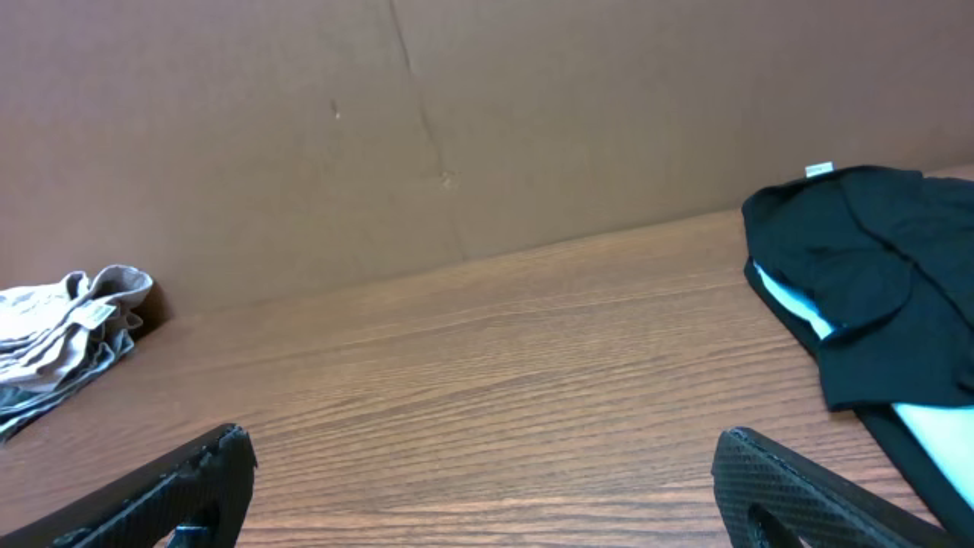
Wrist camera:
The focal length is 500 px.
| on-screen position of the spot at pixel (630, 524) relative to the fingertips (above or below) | below |
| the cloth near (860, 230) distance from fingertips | 17.5 inches |
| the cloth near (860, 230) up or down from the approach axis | down |
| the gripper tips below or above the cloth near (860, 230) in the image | below |
